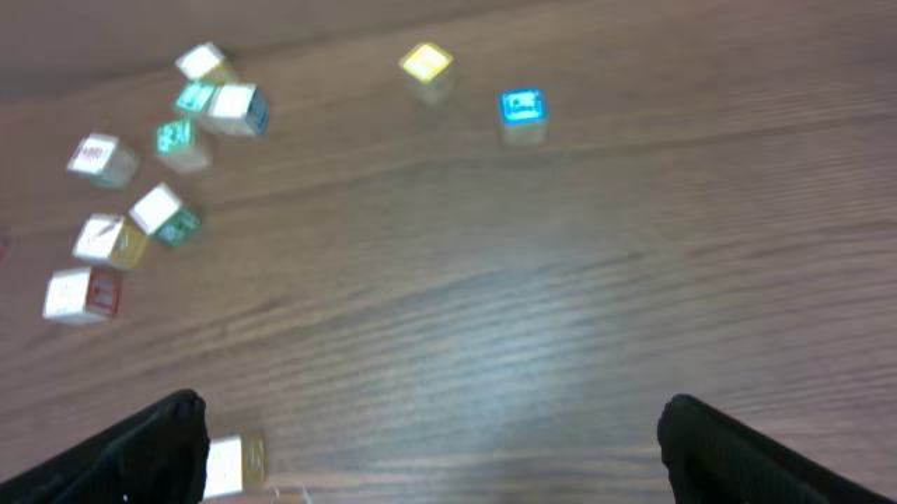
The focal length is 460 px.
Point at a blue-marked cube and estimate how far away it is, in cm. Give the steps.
Pixel: (522, 104)
Endpoints: (523, 90), (523, 144)
Apparent size = 144 - 90 = 54 px
Actual size ≈ 4.1 cm
Depth = focal length * actual size / apparent size = 460 * 4.1 / 54 = 34.9 cm
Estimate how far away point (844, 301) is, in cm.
29.1
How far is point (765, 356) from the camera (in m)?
0.285
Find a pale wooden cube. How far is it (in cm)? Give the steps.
Pixel: (428, 63)
Endpoints: (410, 52), (449, 92)
Apparent size = sqrt((449 - 410)^2 + (92 - 52)^2) = 56 px
Actual size ≈ 4.5 cm
Depth = focal length * actual size / apparent size = 460 * 4.5 / 56 = 37.0 cm
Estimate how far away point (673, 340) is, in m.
0.296
